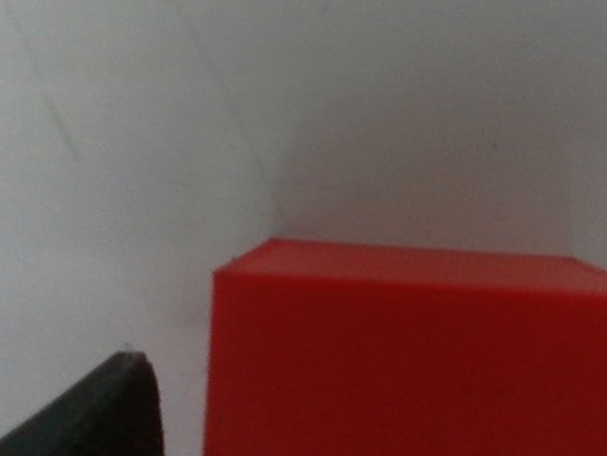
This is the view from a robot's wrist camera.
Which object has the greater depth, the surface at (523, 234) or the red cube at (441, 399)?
surface at (523, 234)
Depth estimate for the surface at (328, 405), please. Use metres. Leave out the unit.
0.099
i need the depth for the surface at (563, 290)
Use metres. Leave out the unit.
0.098
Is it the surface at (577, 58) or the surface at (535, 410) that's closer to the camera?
surface at (535, 410)
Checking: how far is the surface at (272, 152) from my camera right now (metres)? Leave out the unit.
0.139
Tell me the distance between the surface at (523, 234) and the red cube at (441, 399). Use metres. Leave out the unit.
0.048
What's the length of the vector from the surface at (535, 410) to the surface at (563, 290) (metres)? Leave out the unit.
0.014
